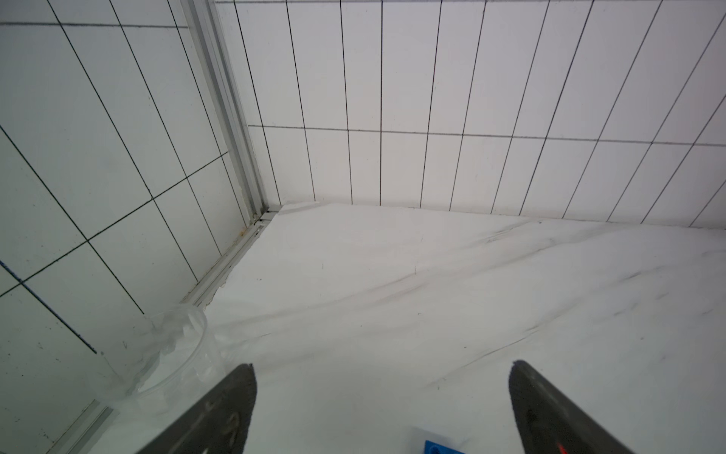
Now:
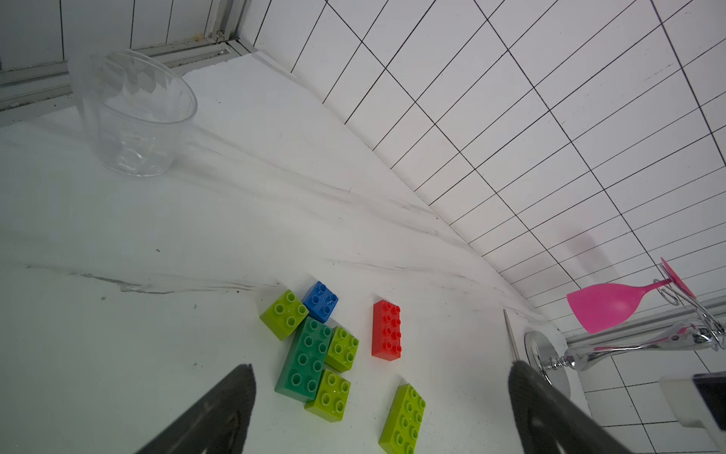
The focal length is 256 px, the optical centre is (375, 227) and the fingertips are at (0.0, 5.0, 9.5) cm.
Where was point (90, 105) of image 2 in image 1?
[129, 404]
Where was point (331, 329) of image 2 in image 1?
out of view
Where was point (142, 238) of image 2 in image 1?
out of view
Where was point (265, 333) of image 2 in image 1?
out of view
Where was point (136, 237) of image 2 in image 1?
out of view
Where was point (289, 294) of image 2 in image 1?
out of view
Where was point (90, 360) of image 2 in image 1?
out of view
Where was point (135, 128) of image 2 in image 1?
[172, 384]
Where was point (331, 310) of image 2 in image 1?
out of view
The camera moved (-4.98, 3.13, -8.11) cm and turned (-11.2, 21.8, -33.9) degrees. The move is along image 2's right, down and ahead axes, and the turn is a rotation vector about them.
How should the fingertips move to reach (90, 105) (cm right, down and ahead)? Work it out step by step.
In image 1: (129, 404)
Lens distortion: small
Without the rotation = (129, 404) rotated by (11.2, -21.8, 33.9) degrees = (-260, 134)
Shift in x = -260 - 90 = -350 px
Pixels from centre = -260 - 375 = -635 px
Depth = (focal length × move right - pixels from centre × move ahead) / shift = (256 × (-4.98) - (-635) × (-8.11)) / (-350) = (-1274.88 - 5149.85) / (-350) = -6424.73 / (-350) = 18.4 cm
Right of the camera ≈ -20.6 cm
Down from the camera ≈ -8.2 cm
From the fingertips = (right, down, depth) - fingertips = (-20.6, -8.2, 18.4) - (0.0, 5.0, 9.5) = (-20.6, -13.2, 8.9) cm
Between the fingers? no
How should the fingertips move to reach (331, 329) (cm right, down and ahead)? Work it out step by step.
In image 1: out of view, so can't triangulate
Depth by eye ≈ 28.3 cm
Right of the camera ≈ -4.9 cm
Down from the camera ≈ 10.6 cm
From the fingertips = (right, down, depth) - fingertips = (-4.9, 10.6, 28.3) - (0.0, 5.0, 9.5) = (-4.9, 5.6, 18.8) cm
Between the fingers? no
